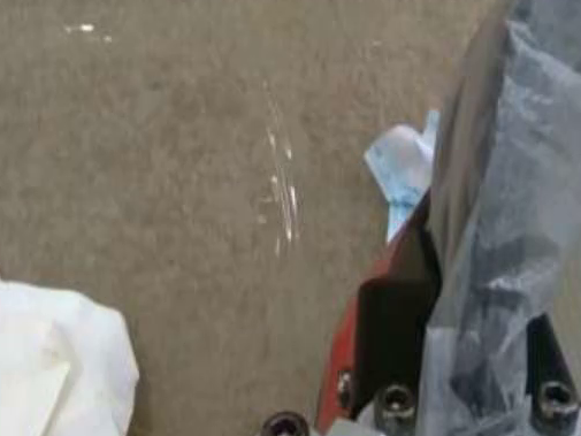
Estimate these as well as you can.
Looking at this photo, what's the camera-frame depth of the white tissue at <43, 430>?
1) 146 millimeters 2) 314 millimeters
2
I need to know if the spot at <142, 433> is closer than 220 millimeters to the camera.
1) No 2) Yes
1
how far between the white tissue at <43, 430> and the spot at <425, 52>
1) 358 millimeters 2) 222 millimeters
1
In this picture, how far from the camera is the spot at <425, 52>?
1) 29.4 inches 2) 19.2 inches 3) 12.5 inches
2
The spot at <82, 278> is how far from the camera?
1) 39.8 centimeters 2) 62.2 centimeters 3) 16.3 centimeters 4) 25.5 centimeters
1
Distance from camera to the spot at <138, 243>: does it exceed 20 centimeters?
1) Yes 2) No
1
